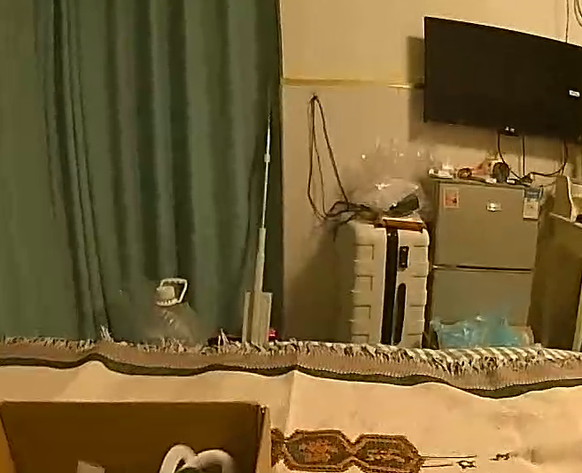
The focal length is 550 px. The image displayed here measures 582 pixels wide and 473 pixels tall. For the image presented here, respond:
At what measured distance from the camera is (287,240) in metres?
2.227

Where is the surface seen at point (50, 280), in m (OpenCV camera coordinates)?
(-0.947, 0.146, 2.014)

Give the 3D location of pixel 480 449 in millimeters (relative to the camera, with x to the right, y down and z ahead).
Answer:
(187, 195, 475)

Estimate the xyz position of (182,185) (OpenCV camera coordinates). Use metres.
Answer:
(-0.441, -0.217, 2.228)

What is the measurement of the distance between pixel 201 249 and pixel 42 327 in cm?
72.3

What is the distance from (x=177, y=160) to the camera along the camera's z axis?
87.17 inches

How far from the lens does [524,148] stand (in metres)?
2.108

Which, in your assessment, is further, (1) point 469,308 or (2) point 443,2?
(2) point 443,2

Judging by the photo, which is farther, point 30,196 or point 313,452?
point 30,196

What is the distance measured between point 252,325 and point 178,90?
1.004m

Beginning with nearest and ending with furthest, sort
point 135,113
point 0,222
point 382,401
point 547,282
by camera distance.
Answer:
point 382,401 < point 0,222 < point 547,282 < point 135,113

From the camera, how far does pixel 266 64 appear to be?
2.158m

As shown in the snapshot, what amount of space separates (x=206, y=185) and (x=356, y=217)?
0.653m

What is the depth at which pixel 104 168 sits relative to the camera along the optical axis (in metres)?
2.192

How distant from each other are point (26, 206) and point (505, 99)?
6.154ft

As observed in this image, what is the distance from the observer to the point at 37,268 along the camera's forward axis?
190.0 cm

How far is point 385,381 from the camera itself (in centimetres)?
60.6

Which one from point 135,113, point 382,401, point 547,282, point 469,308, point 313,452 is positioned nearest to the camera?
point 313,452

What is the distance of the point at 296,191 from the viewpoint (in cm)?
219.7

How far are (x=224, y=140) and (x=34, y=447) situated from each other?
6.326 feet

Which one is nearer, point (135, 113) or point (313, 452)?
point (313, 452)

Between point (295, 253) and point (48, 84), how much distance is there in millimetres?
1230

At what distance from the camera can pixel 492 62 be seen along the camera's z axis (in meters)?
2.016
